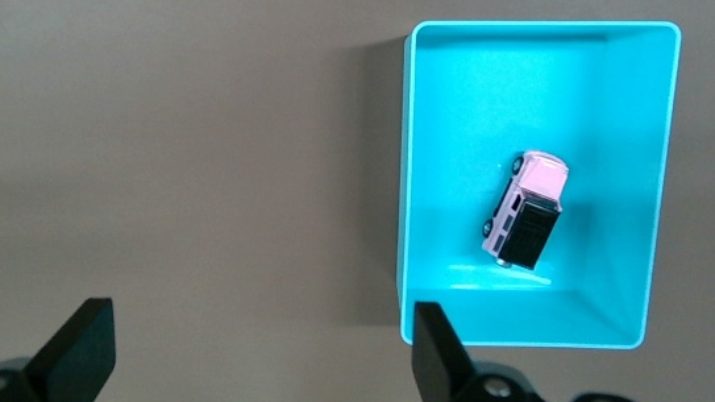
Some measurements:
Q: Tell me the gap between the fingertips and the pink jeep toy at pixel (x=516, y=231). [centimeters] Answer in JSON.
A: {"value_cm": 44.0}
